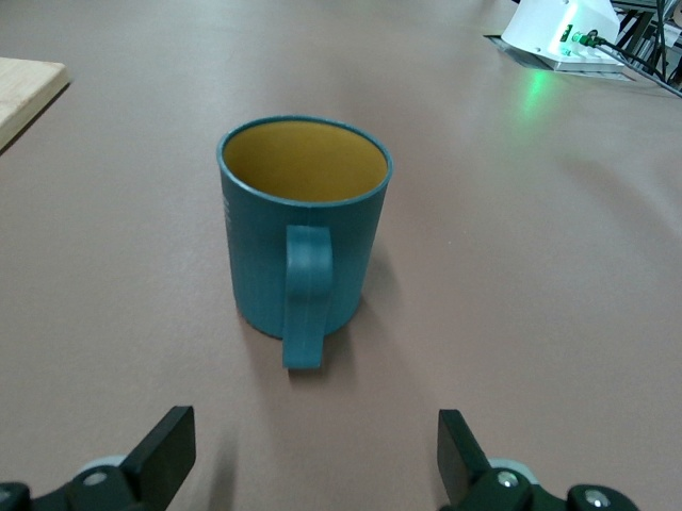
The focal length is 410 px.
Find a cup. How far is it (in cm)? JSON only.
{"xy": [304, 178], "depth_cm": 22.8}
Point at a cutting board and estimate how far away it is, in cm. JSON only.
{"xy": [29, 82], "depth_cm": 37.9}
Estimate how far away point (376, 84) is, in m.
0.539
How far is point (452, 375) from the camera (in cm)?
21.8
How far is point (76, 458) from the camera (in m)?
0.166
